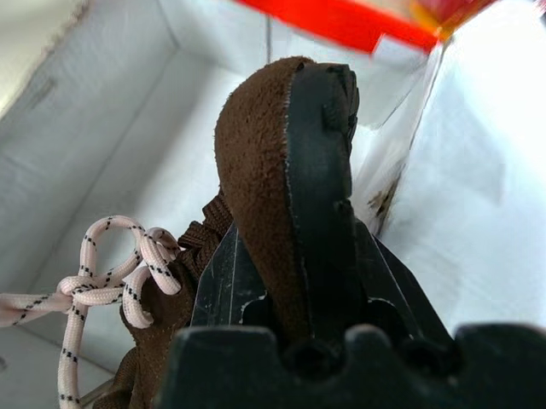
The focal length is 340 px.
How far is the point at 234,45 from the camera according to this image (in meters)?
0.224

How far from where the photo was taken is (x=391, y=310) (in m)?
0.063

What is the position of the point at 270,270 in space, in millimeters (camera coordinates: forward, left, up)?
(61, 0, -12)

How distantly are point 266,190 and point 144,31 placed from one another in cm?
19.9

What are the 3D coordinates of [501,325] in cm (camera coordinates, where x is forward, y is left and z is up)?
(6.0, -4.1, -2.2)

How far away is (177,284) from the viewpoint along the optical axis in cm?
9.5

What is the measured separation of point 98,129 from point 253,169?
0.189m

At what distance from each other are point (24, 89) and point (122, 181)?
0.093 m

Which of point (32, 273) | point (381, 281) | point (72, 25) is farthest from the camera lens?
point (32, 273)

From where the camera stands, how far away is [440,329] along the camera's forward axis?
6.2 cm

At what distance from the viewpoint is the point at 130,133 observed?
24.2 cm

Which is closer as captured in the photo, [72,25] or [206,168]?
[72,25]

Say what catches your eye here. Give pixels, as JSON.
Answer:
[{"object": "pale laces", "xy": [119, 261]}]

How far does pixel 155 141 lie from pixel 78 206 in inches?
2.70

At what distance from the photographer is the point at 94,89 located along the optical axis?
0.191 m

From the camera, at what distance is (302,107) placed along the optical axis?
0.203ft

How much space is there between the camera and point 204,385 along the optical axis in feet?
0.165

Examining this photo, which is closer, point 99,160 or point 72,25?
point 72,25
